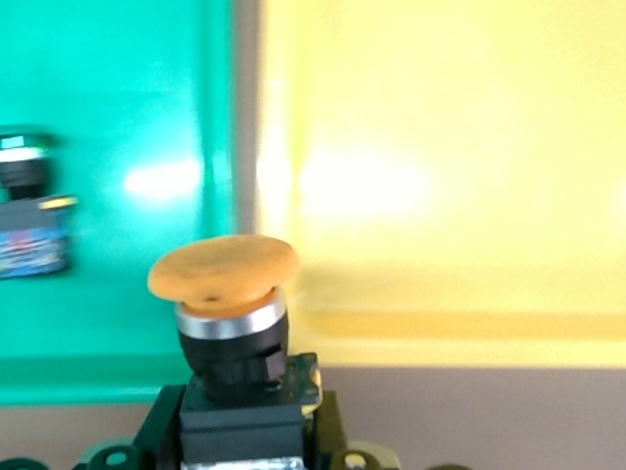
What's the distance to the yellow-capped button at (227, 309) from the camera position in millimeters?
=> 130 millimeters.
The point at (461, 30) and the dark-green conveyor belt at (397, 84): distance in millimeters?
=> Dark-green conveyor belt not visible.
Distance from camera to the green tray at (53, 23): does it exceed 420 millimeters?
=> No.
